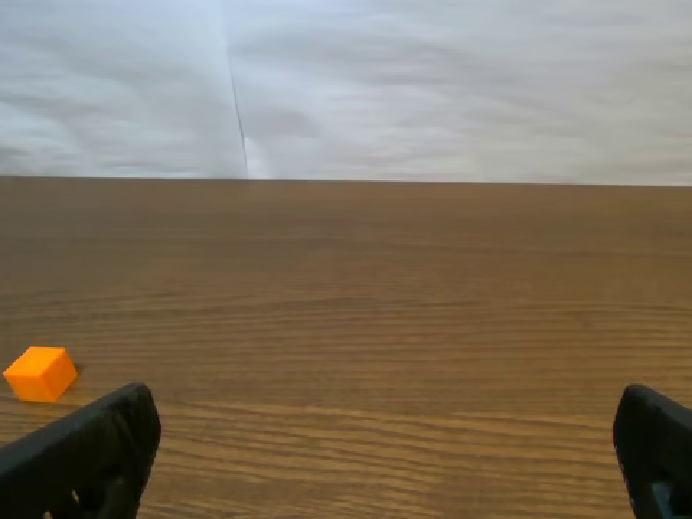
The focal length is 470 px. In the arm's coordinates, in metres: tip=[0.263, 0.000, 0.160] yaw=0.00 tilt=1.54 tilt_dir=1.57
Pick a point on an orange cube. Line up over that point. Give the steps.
Orange cube: pixel (39, 375)
Going straight down, the gripper lands: below the picture
Error right in the picture ≈ -0.236 m
Error up in the picture ≈ 0.157 m
Picture right, in the arm's axes = (cos(yaw), sin(yaw)) = (cos(0.00), sin(0.00)) = (1.000, 0.000)
Picture up, in the arm's axes = (-sin(yaw), cos(yaw)) = (0.000, 1.000)
Move = error right · picture right + error up · picture up = -0.236 · (1.000, 0.000) + 0.157 · (0.000, 1.000) = (-0.236, 0.157) m
Goal = tip + move = (0.263, 0.000) + (-0.236, 0.157) = (0.027, 0.157) m
Distance to move = √((-0.236)² + 0.157²) = 0.283 m
Lined up before moving (within 0.02 m)? 0.283 ≥ 0.02, so no
